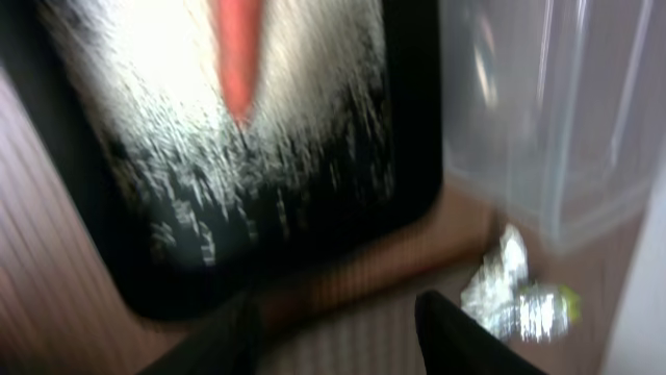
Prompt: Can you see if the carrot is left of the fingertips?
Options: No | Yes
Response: Yes

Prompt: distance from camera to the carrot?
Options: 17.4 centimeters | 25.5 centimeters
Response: 17.4 centimeters

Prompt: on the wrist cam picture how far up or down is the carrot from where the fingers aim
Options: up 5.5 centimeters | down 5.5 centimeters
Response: up 5.5 centimeters

